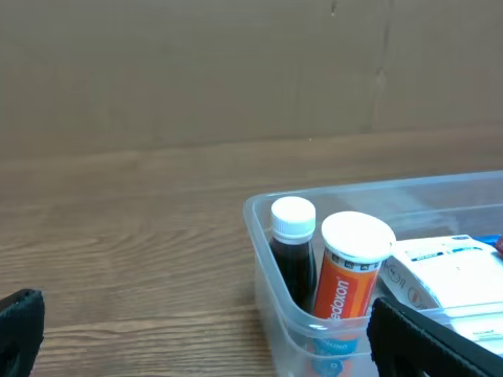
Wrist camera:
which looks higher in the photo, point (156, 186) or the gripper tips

Point (156, 186) is higher in the photo.

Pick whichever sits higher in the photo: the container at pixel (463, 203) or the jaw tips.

The container at pixel (463, 203) is higher in the photo.

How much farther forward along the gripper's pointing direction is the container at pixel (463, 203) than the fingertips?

Roughly 19.2 cm.

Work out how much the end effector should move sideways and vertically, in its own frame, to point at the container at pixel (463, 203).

Go 22.8 cm to the right and 7.0 cm down.

